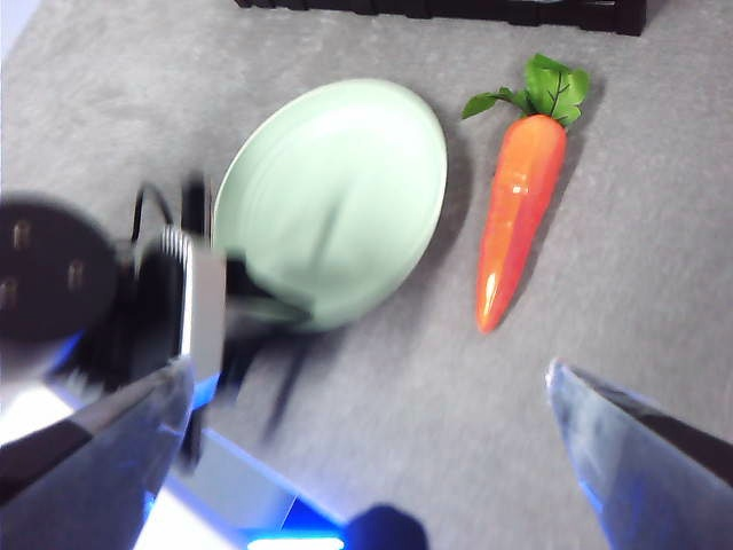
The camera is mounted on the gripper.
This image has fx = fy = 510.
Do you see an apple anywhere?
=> no
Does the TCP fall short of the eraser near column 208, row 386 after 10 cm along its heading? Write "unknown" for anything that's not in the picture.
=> unknown
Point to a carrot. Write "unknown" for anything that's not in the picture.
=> column 515, row 218
